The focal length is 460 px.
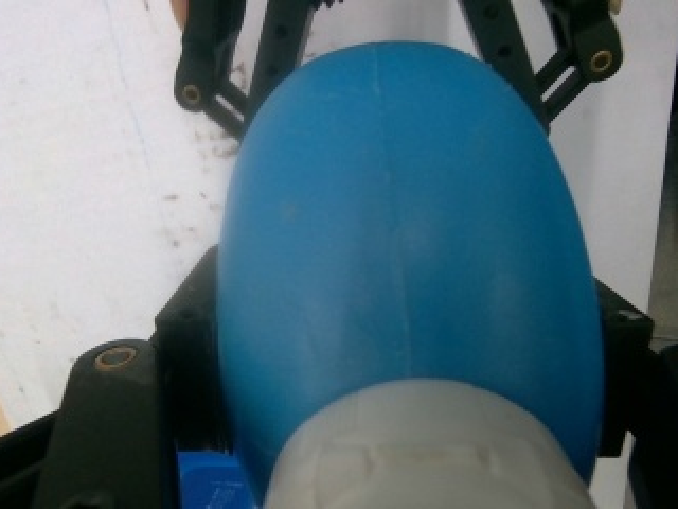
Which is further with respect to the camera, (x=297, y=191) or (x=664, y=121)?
(x=664, y=121)

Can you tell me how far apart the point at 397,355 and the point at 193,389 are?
38mm

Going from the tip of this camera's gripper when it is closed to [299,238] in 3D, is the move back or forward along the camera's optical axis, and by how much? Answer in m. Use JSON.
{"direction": "back", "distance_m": 0.041}

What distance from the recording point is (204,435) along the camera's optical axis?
8.2 centimetres

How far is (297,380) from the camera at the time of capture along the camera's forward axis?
0.07m

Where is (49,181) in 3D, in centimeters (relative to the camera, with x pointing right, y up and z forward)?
(-19.8, 5.0, 31.2)

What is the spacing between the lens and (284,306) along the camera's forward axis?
0.232 feet

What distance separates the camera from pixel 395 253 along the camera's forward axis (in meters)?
0.07

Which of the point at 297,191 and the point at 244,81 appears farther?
the point at 244,81

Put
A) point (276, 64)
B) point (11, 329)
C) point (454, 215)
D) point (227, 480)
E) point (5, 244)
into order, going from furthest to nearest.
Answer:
point (11, 329), point (5, 244), point (227, 480), point (276, 64), point (454, 215)

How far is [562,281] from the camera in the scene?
7.3 cm

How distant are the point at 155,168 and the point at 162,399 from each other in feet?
0.85

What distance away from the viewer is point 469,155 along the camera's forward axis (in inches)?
2.89

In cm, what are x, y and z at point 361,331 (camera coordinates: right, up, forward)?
(0.3, -1.1, 6.7)

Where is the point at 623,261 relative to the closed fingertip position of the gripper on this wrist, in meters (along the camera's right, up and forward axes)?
(0.155, 0.003, 0.150)

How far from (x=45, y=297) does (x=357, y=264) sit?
1.187 ft

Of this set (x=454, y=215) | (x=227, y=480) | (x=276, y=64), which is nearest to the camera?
(x=454, y=215)

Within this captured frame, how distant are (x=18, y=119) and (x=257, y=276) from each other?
1.033ft

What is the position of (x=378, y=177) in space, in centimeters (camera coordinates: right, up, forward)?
(0.6, 1.2, 7.2)

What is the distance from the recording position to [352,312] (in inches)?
2.67

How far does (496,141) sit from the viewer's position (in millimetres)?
75

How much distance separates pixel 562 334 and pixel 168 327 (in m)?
0.06

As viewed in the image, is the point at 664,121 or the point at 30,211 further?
the point at 30,211

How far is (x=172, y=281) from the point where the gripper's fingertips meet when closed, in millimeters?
245

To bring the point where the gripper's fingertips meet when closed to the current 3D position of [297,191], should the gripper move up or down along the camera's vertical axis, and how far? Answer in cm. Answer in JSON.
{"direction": "up", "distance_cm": 1.8}

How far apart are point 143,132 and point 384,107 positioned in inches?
10.02

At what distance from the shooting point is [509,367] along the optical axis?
0.07 metres
